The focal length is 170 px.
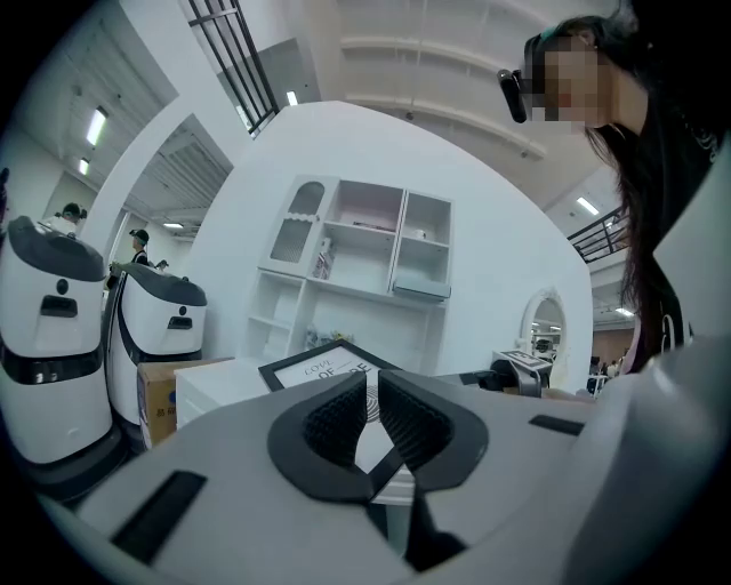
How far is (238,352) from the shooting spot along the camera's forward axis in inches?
30.93

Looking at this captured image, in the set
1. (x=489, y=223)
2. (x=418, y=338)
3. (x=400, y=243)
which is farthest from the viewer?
(x=489, y=223)

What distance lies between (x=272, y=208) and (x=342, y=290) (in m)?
0.994

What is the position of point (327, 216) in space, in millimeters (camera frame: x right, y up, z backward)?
(-213, 418, -924)

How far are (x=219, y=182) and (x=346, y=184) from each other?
182.1 centimetres

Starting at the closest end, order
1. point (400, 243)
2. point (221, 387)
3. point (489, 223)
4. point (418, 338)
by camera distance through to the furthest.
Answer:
point (221, 387) → point (400, 243) → point (418, 338) → point (489, 223)

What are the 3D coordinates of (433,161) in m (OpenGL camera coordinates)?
(0.617, 1.159, -1.285)

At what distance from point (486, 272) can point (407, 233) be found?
0.618m

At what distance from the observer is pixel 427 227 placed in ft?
3.700

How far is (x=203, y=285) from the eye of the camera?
1.161 m

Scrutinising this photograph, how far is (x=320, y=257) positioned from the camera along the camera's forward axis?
943 millimetres

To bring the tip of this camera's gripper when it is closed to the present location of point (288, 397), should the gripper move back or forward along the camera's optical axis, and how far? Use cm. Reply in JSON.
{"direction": "back", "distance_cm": 3.7}

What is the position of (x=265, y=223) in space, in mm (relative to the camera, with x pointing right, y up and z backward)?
(-804, 542, -1239)

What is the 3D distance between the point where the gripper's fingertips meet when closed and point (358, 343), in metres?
0.937

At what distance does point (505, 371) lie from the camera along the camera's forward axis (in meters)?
0.147

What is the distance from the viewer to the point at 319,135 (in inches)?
56.95

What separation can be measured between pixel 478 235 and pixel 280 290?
1464mm

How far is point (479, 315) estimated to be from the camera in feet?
3.293

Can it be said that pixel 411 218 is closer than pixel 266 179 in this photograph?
Yes

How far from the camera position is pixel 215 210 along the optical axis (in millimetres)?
1335

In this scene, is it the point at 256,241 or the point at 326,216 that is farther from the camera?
the point at 256,241

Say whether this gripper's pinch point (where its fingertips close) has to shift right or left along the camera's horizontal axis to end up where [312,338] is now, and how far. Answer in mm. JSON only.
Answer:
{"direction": "left", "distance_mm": 310}

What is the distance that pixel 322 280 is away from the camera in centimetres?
84.2

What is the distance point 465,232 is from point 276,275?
50.50 inches

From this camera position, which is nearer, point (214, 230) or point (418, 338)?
point (418, 338)

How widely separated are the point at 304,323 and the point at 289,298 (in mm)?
257

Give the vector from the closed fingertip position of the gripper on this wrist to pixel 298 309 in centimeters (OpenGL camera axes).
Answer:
(-33.9, -4.2, -72.2)
